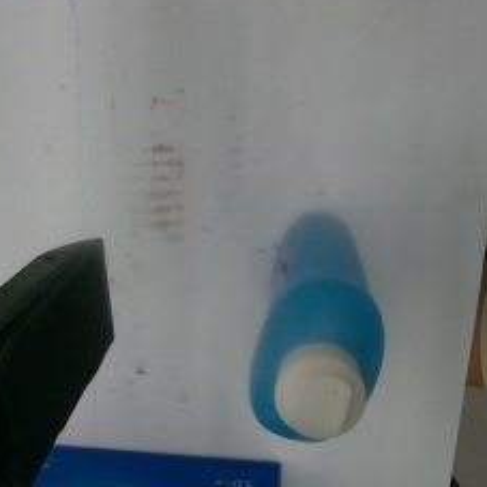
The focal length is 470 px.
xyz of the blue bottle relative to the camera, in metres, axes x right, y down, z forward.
(0.021, 0.043, 0.166)
